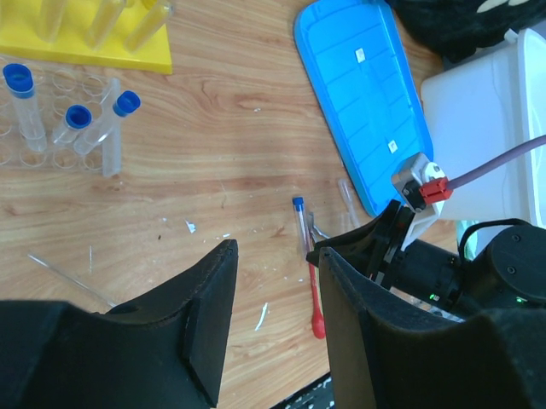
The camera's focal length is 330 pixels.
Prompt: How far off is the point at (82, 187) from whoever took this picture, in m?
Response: 0.274 metres

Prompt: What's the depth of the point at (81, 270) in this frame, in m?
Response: 0.271 metres

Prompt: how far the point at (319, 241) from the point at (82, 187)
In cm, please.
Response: 28.8 centimetres

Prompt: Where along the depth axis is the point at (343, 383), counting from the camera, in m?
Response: 0.086 metres

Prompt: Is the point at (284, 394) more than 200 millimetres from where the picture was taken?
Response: yep

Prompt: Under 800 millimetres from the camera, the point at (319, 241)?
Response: yep

